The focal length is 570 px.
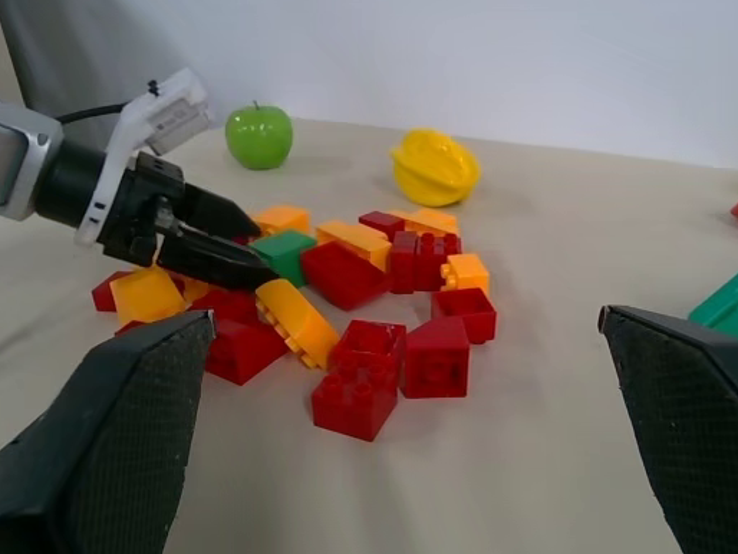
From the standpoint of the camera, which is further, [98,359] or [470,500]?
[470,500]

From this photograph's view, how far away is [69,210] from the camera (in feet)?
1.01

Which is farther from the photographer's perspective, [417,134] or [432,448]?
[417,134]

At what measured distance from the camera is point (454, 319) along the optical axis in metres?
0.31

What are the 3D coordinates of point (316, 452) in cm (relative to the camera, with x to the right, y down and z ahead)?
(-2.4, 8.1, 26.2)

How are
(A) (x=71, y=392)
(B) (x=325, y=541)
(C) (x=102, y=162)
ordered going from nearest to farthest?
(A) (x=71, y=392) < (B) (x=325, y=541) < (C) (x=102, y=162)

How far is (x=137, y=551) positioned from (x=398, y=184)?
51.8 centimetres

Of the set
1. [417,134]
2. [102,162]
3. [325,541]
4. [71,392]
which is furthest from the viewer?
[417,134]

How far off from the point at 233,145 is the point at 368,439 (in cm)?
47.4

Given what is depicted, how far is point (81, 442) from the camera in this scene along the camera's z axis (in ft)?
0.20

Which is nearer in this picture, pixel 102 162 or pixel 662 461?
pixel 662 461

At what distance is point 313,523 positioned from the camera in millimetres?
227

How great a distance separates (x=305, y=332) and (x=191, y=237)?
8.7cm

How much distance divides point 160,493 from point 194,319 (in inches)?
1.15

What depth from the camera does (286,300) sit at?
324mm

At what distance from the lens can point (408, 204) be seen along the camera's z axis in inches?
21.83

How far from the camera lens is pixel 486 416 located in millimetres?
278

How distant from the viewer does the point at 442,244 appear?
0.40m

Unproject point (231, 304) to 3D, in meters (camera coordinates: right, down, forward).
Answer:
(-0.081, 0.017, 0.337)

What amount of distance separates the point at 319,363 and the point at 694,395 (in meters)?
0.25

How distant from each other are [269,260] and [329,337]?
83mm

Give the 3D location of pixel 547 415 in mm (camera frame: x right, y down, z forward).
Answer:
(88, 68, 275)

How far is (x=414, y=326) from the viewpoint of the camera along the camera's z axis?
358mm
